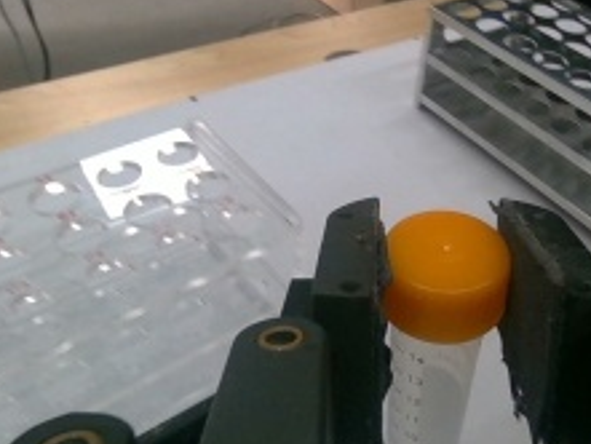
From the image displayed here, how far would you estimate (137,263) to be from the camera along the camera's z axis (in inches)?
7.85

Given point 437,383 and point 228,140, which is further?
point 228,140

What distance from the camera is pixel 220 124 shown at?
1.265ft

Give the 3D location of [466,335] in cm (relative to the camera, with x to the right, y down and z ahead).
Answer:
(2.5, 1.7, 8.3)

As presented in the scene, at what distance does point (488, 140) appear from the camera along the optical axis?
0.354 m

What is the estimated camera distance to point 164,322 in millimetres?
205

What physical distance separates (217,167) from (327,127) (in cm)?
16.1

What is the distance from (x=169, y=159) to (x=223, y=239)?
5.1 centimetres

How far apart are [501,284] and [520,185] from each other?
0.285 m

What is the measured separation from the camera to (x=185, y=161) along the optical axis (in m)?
0.241

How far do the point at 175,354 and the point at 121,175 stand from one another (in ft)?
0.235

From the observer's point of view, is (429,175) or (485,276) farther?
(429,175)

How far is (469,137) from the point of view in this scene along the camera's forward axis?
0.367m

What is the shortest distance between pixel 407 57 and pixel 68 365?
1.170 ft

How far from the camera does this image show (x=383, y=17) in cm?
56.0

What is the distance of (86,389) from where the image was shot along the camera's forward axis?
20.5 centimetres

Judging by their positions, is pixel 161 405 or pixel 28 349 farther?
pixel 161 405

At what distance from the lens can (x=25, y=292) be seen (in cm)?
19.2

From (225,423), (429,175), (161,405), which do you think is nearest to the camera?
(225,423)

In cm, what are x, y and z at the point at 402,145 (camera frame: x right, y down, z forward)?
(7.0, -4.9, 37.1)

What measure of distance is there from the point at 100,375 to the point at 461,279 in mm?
159

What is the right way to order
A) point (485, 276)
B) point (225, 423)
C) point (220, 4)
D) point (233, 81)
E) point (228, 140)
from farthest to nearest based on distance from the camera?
point (220, 4)
point (233, 81)
point (228, 140)
point (485, 276)
point (225, 423)

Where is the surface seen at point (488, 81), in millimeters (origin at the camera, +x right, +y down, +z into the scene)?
(119, -87, 349)
